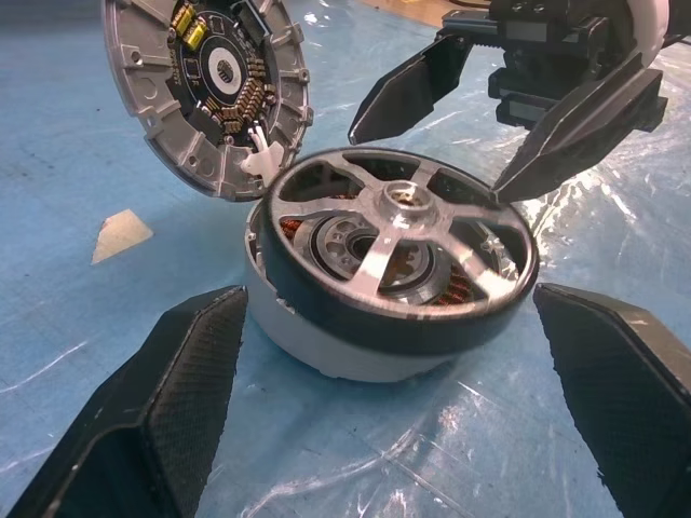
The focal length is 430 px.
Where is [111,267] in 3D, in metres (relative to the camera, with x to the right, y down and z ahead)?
(-0.096, 0.002, 0.174)

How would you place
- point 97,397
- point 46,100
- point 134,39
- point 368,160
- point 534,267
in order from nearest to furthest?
point 97,397 < point 134,39 < point 534,267 < point 368,160 < point 46,100

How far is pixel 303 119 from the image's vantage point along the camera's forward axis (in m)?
0.184

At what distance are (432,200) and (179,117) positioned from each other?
0.276 feet

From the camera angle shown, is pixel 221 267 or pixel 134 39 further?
pixel 221 267

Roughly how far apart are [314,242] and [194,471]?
2.95 inches

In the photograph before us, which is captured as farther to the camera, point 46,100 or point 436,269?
point 46,100

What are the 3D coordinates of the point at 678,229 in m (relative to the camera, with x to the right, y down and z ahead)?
(0.208, -0.020, 0.261)

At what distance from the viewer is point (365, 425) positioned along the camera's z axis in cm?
13.7

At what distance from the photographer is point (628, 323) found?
7.1 cm

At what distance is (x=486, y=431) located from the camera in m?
0.141

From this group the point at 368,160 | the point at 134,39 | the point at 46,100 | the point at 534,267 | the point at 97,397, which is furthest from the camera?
the point at 46,100

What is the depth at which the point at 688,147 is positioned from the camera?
1.206 ft

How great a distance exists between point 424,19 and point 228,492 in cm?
64.3

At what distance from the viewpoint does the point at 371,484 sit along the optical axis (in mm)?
123

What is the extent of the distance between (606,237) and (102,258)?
261 millimetres

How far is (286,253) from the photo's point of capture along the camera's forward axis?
12.1cm

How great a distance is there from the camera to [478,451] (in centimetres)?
13.5

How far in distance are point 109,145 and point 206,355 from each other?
215mm

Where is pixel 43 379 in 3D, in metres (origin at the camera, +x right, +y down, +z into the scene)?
(-0.096, 0.038, 0.134)

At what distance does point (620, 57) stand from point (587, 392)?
148 millimetres

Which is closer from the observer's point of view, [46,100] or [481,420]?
[481,420]

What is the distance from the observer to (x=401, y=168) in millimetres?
173
